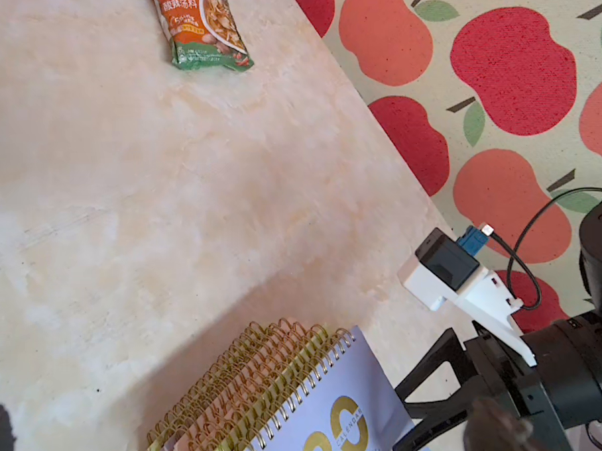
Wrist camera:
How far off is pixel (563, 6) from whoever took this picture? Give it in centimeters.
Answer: About 64.0 centimeters.
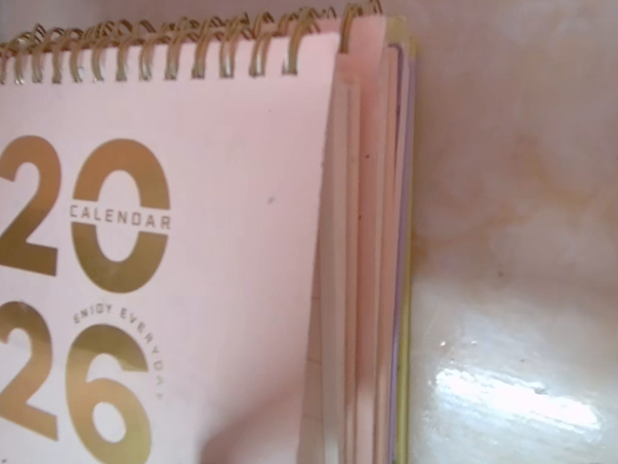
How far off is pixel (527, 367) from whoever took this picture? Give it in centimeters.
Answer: About 12.2 centimeters.
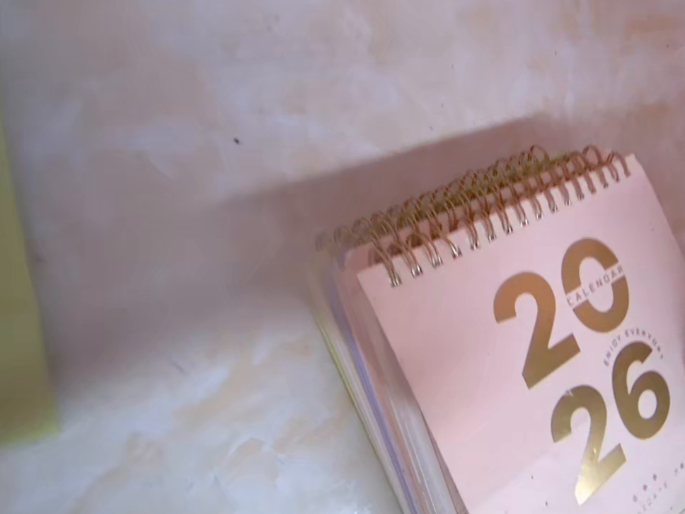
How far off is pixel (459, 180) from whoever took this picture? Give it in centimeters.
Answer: About 22.8 centimeters.
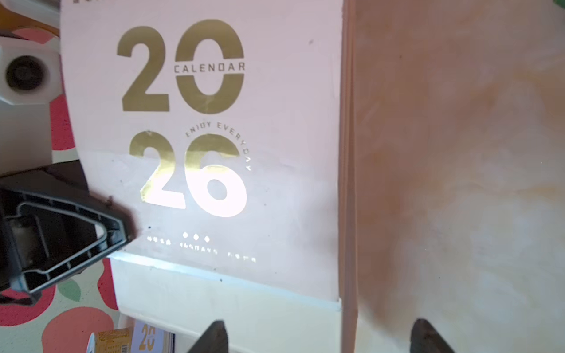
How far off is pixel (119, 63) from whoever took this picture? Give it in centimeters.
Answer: About 14.1 centimeters.
